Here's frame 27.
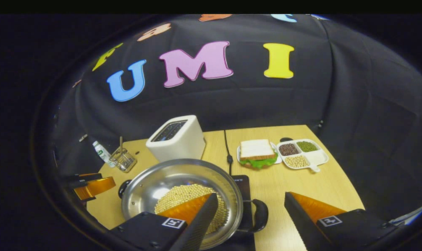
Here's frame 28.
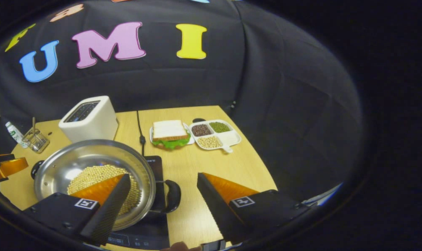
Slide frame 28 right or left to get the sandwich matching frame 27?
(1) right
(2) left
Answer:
1
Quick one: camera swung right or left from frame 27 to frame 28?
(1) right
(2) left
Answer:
1
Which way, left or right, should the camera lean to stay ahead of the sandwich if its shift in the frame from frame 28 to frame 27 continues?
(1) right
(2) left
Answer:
1
